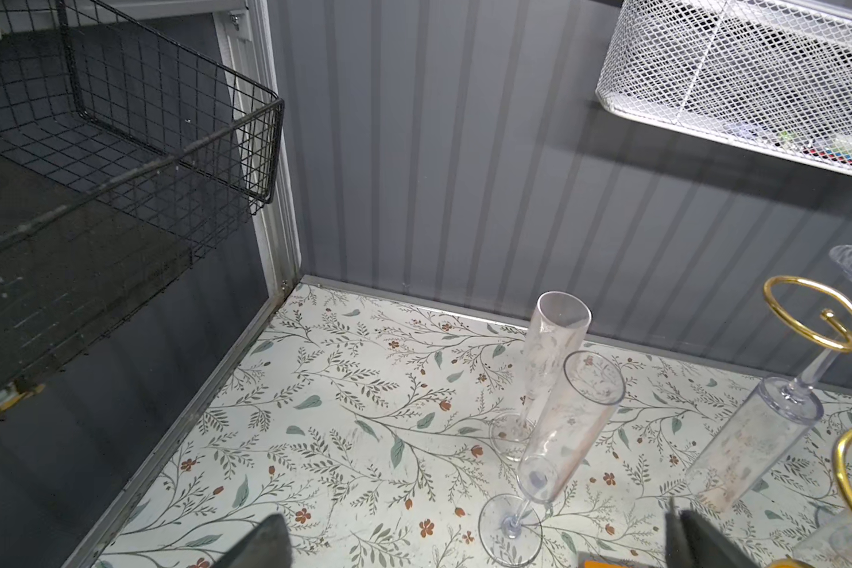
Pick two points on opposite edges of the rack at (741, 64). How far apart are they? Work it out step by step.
True span ≈ 17.1 cm
Opposite edges: (800, 161), (839, 8)
Span in the image = √((839 − 800)² + (161 − 8)²) = 158 px
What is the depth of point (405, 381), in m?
0.545
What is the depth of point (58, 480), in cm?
35.2
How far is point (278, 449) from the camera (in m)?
0.444
